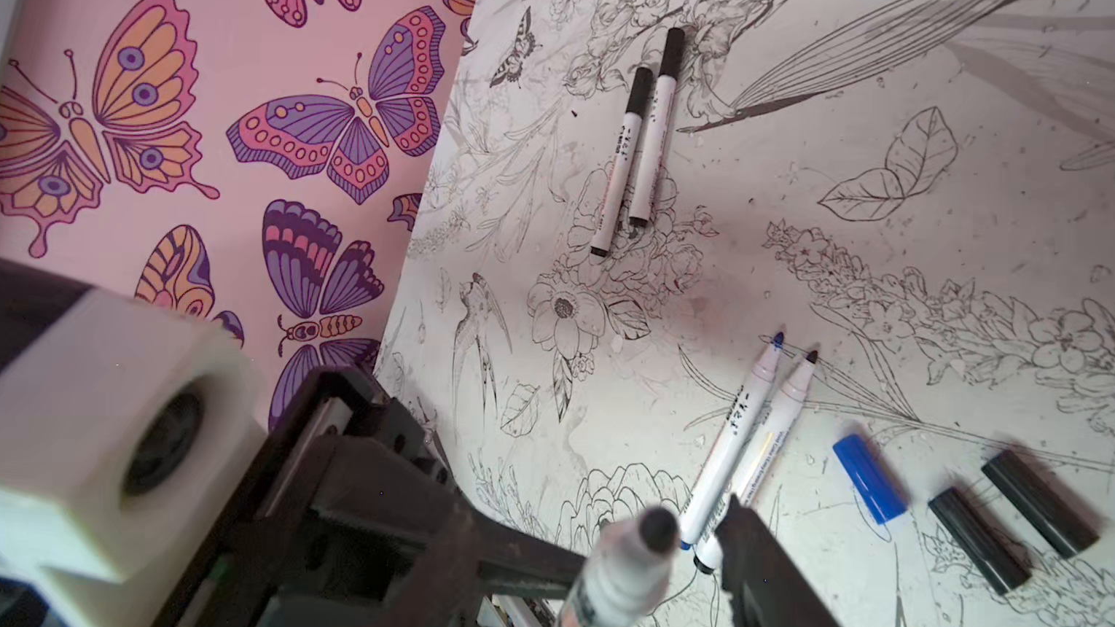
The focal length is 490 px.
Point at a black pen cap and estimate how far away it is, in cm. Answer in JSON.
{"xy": [1016, 480], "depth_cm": 18.4}
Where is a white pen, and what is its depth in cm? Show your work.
Location: (754, 389)
Opposite edges: (681, 547), (781, 332)
Apparent span = √((781 - 681)² + (547 - 332)²) = 237 px
Real span ≈ 12.4 cm
Distance = focal length × real span / apparent span = 490 × 12.4 / 237 = 25.6 cm
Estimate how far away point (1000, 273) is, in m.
0.21
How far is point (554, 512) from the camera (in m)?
0.36
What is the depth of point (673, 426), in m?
0.30
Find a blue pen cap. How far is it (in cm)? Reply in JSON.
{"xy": [885, 504], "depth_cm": 21.0}
